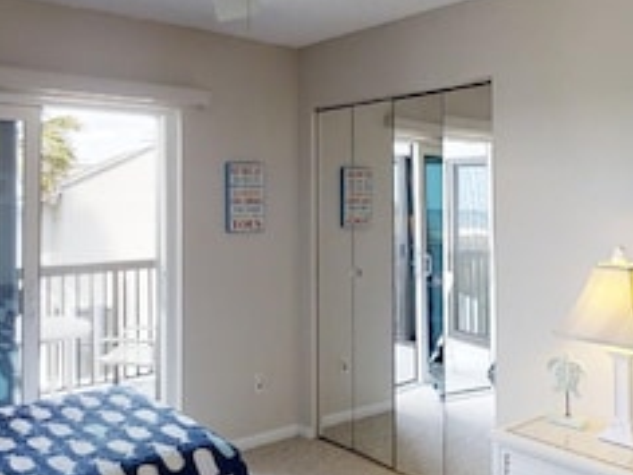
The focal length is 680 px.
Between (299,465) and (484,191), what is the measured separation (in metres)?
1.81

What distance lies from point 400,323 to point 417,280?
26 cm

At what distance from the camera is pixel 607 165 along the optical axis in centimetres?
290

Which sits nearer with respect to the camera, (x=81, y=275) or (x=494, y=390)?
(x=494, y=390)

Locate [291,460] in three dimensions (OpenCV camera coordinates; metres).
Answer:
(-0.17, 1.25, 3.98)

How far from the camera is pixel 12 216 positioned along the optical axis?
10.3 ft

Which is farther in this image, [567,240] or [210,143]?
[210,143]

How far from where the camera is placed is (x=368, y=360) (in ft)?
13.2

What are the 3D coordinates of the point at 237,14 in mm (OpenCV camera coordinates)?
(-256, -702, 2084)

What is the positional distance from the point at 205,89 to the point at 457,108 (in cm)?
138

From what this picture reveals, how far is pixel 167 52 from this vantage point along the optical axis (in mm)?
3609

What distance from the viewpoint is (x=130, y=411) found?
2745 mm

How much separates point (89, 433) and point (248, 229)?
1.78 m

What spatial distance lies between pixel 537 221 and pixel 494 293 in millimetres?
395

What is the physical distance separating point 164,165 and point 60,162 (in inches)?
27.7

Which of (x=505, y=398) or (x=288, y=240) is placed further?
(x=288, y=240)

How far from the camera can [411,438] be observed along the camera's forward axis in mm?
3822

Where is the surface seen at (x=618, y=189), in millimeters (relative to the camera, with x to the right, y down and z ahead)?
(1176, -205, 2881)

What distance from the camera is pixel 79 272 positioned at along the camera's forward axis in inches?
167

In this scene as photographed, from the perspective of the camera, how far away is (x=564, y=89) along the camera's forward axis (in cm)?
301

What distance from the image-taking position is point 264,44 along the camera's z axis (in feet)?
13.4
